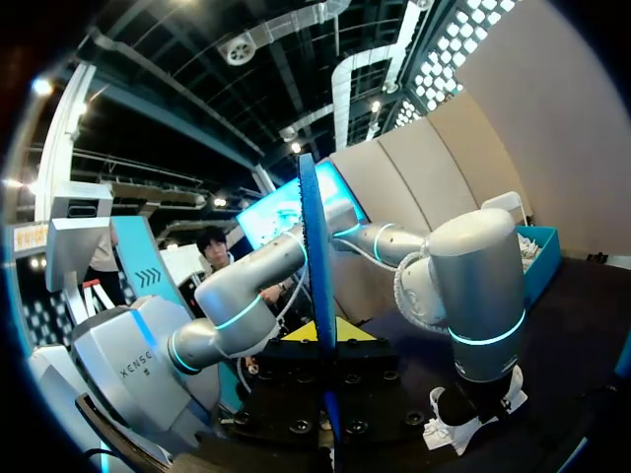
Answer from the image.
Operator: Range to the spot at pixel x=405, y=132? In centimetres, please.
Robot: about 212.4 cm
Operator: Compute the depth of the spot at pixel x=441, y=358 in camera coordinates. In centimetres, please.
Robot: about 50.0 cm
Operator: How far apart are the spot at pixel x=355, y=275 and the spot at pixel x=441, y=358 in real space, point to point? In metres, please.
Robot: about 1.641 m
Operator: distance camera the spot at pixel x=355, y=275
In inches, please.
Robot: about 84.2 in
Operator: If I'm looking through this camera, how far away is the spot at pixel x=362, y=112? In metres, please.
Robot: about 5.039 m
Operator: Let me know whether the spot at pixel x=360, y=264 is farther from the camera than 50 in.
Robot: yes
